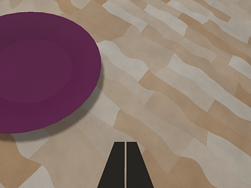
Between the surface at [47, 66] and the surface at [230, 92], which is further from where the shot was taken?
the surface at [230, 92]
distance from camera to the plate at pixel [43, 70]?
19.7 centimetres
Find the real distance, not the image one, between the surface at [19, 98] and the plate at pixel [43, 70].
4.3 centimetres
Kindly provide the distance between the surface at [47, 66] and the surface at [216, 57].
25.3 centimetres
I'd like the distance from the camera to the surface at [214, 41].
27.7 centimetres
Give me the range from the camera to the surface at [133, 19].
26.9 centimetres
